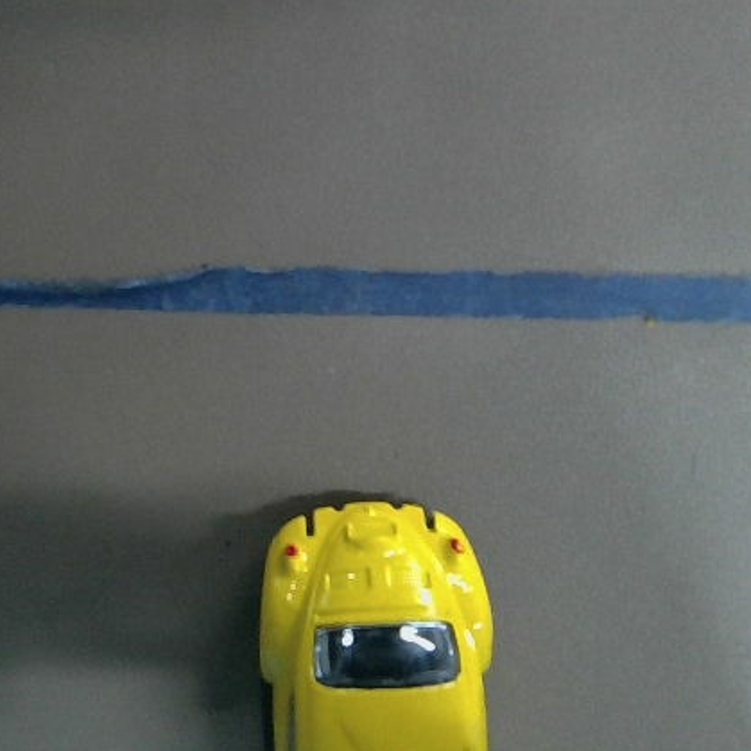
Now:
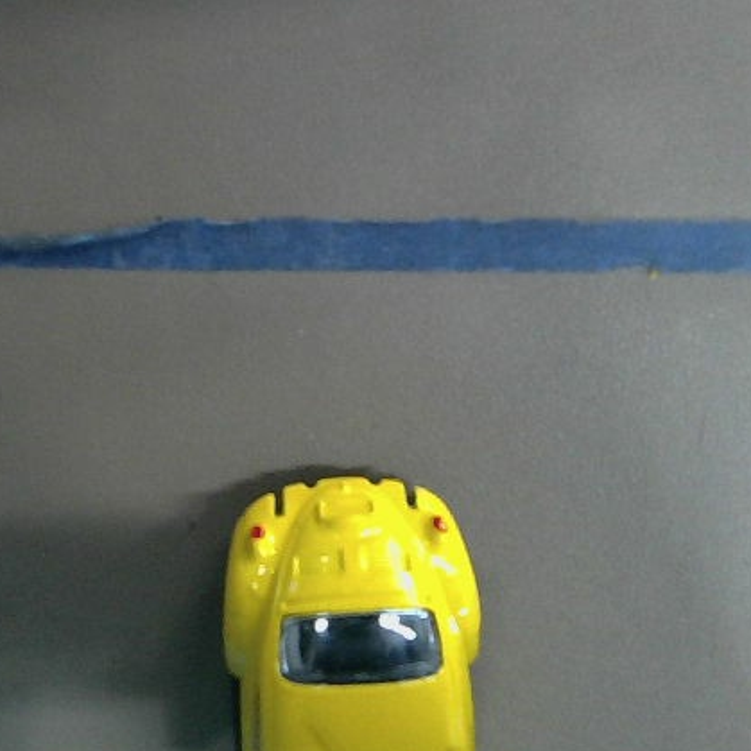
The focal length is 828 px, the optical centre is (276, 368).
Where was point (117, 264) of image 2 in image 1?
[166, 306]
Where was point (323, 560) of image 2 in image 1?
[351, 576]
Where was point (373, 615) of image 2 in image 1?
[396, 627]
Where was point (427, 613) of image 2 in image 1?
[446, 626]
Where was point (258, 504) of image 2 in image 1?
[291, 525]
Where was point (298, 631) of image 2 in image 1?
[328, 640]
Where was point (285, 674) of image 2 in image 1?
[318, 678]
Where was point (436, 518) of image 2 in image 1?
[453, 540]
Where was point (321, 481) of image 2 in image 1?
[348, 505]
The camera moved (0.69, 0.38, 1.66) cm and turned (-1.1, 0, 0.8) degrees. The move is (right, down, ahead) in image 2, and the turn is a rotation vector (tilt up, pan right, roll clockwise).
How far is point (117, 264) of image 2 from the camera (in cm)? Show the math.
Same point in image 1: (166, 306)
Lens distortion: small
With the camera's turn undone = (166, 306) rotated by (1.1, 0, -0.8) degrees = (165, 292)
Shift in x = 165 - 117 = 48 px
Pixels from centre = 165 - 276 = -111 px
Depth = (focal length * move right - pixels from centre * move ahead) / shift = (828 * 0.69 - (-111) * 1.66) / 48 = (571.32 - (-184.26)) / 48 = 755.58 / 48 = 15.7 cm
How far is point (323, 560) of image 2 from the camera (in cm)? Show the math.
Same point in image 1: (351, 576)
Lens distortion: small
With the camera's turn undone = (351, 576) rotated by (1.1, 0, -0.8) degrees = (353, 558)
Shift in x = 353 - 323 = 30 px
Pixels from centre = 353 - 276 = 77 px
Depth = (focal length * move right - pixels from centre * move ahead) / shift = (828 * 0.69 - 77 * 1.66) / 30 = (571.32 - 127.82) / 30 = 443.5 / 30 = 14.8 cm
